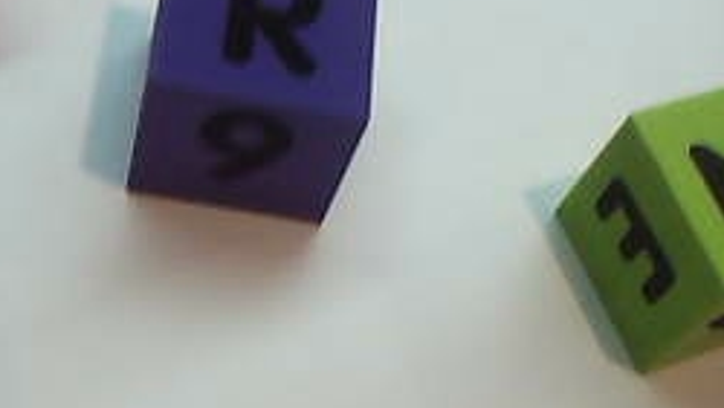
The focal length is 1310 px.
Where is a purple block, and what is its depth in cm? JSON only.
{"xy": [262, 41], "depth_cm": 30.0}
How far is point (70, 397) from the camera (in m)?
0.301
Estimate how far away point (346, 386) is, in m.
0.319
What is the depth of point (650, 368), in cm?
33.8
